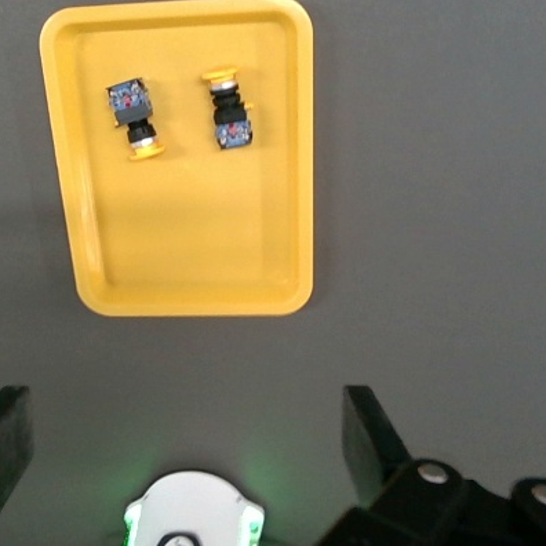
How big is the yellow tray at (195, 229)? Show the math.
Actual size ≈ 33.0 cm
Edges: (175, 1), (180, 313)
Size in the image = √((180 - 175)² + (313 - 1)²) = 312 px
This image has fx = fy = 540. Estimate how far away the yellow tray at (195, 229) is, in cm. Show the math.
Distance from the camera = focal length × actual size / size in the image = 540 × 33.0 / 312 = 57.1 cm
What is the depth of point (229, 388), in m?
0.669
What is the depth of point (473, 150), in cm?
54.7
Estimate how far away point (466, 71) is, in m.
0.522
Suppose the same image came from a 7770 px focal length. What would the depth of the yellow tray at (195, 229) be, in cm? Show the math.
Distance from the camera = focal length × actual size / size in the image = 7770 × 33.0 / 312 = 821.8 cm
